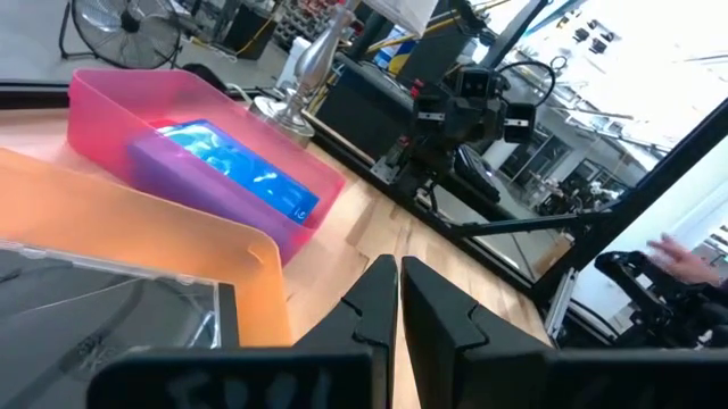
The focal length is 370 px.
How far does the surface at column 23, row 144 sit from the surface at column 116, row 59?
Around 2.49 m.
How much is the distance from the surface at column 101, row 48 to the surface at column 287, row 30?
Around 2.01 m.
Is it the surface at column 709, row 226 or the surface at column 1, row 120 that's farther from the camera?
The surface at column 709, row 226.
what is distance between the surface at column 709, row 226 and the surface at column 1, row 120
Around 4.45 m.
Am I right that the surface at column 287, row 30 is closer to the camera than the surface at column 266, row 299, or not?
No.
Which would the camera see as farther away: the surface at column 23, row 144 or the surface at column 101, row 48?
The surface at column 101, row 48.
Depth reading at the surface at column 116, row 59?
Around 2.26 m.
